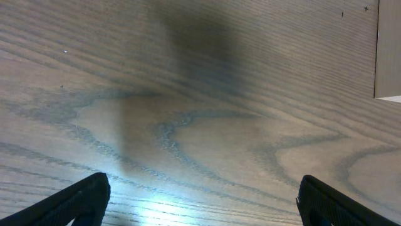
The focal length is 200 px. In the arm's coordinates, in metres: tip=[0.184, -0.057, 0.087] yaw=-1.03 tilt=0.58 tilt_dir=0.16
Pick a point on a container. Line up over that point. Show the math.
Container: at (390, 51)
Spot straight below the gripper: (176, 156)
Error right in the picture ≈ 0.243 m
Error up in the picture ≈ 0.117 m
Picture right, in the arm's axes = (cos(yaw), sin(yaw)) = (cos(-1.03), sin(-1.03)) = (0.515, -0.857)
Picture up, in the arm's axes = (-sin(yaw), cos(yaw)) = (0.857, 0.515)
Move = error right * picture right + error up * picture up = 0.243 * (0.515, -0.857) + 0.117 * (0.857, 0.515) = (0.225, -0.148) m
Target = tip + move = (0.184, -0.057) + (0.225, -0.148) = (0.409, -0.205) m
Distance to move = sqrt(0.225^2 + (-0.148)^2) = 0.269 m
Lined up to begin with (within 0.02 m)? 0.269 >= 0.02, so no
